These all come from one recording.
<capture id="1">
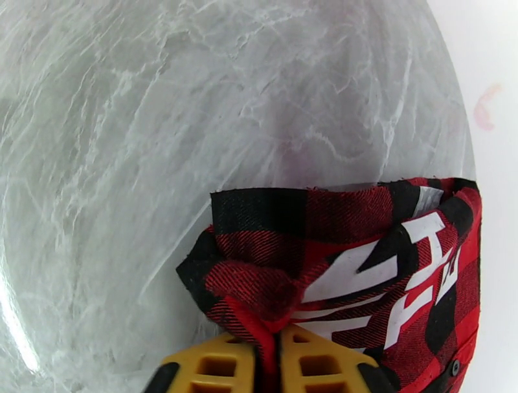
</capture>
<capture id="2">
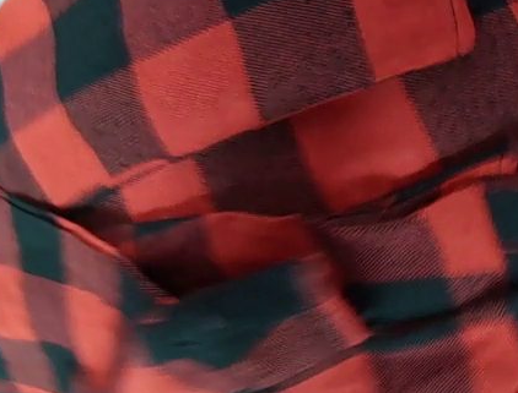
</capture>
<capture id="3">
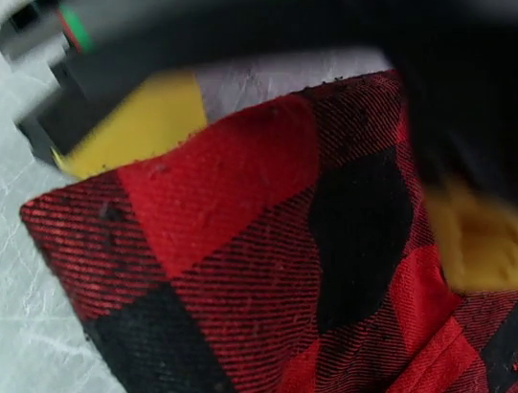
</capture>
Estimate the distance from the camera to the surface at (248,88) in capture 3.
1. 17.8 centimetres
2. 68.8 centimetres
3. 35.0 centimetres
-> 1
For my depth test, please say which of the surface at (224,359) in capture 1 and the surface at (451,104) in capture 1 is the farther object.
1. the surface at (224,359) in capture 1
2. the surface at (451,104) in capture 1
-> 2
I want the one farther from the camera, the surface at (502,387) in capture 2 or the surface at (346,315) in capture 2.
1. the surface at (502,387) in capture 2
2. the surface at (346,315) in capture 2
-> 2
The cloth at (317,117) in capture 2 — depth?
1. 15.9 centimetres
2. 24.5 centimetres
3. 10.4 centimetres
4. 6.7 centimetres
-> 1
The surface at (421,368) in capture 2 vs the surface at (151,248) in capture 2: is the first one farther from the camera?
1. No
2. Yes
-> 1
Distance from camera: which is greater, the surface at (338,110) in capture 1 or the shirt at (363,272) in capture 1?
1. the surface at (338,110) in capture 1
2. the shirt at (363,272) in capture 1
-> 1
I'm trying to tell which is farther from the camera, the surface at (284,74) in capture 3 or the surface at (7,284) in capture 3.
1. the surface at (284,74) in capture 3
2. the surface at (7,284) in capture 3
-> 1
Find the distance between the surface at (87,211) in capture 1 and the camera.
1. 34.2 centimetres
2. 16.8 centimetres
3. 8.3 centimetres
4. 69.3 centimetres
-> 3
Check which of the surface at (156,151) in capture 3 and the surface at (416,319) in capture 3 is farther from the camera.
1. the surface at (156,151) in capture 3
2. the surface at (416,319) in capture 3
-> 2
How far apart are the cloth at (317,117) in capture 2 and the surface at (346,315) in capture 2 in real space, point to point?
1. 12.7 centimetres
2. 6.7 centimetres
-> 2
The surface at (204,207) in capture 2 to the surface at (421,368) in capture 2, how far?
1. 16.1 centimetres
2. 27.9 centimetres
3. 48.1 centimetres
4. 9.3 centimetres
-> 4
